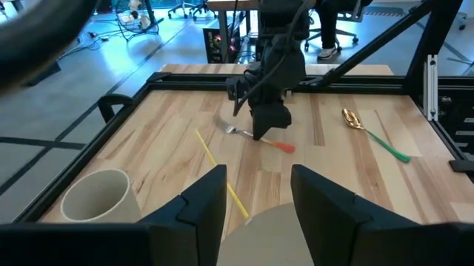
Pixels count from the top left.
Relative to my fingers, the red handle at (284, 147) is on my right.
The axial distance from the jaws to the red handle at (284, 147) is 35.8 centimetres.
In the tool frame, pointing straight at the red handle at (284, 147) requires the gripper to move down.
